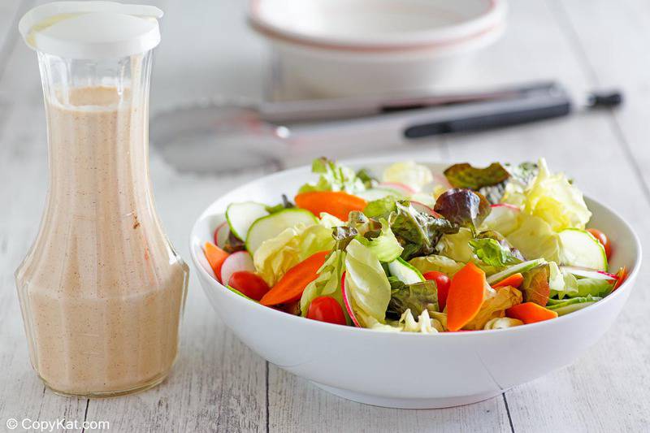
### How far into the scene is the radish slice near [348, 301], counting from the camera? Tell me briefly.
67 centimeters.

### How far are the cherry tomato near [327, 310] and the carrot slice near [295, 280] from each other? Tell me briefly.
Estimated: 4 centimeters.

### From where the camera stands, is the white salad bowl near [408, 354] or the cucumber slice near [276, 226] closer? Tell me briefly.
Pretty sure it's the white salad bowl.

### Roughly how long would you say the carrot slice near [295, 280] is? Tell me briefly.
I make the carrot slice near [295, 280] about 5 centimeters.

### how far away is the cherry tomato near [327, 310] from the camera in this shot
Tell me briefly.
About 67 centimeters.

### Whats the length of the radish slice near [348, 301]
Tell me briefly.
My estimate is 3 centimeters.

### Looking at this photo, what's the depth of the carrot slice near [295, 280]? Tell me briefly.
Looks like 70 centimeters.

